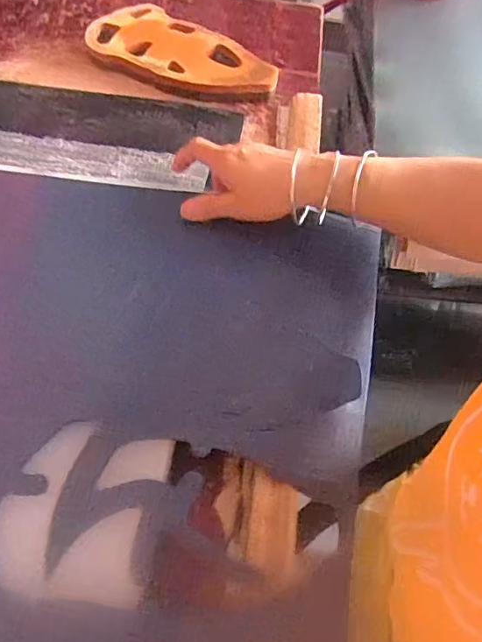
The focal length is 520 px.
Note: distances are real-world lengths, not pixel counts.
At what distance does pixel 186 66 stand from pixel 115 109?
3.93 inches

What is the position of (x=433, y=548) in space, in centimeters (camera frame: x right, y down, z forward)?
(10.8, 12.7, 29.0)

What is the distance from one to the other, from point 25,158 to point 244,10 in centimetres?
41.3

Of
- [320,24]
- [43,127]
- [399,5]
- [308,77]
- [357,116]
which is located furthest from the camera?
[357,116]

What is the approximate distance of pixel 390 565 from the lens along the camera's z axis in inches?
14.17

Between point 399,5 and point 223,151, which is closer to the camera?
point 223,151

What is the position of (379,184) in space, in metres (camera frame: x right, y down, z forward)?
(0.108, -0.107, 0.402)

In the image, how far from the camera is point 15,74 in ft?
2.069

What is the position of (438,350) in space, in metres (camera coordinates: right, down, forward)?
(0.464, 0.069, 1.212)

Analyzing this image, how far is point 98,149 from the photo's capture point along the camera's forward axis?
552 mm

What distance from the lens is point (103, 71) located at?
0.634 metres

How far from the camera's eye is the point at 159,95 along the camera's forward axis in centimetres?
61.4

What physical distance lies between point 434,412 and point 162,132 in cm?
95.2

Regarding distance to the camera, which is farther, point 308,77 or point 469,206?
point 308,77

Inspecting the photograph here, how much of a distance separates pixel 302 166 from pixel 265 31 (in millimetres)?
424

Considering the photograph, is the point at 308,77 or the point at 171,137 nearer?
the point at 171,137

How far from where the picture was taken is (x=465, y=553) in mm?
254

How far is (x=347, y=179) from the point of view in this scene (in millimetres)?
403

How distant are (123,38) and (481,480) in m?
0.625

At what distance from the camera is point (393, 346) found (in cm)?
122.4

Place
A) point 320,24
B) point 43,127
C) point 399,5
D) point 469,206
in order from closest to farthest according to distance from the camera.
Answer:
point 469,206 < point 43,127 < point 320,24 < point 399,5

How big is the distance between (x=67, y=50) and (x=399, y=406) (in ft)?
3.279

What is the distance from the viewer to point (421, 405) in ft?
4.044
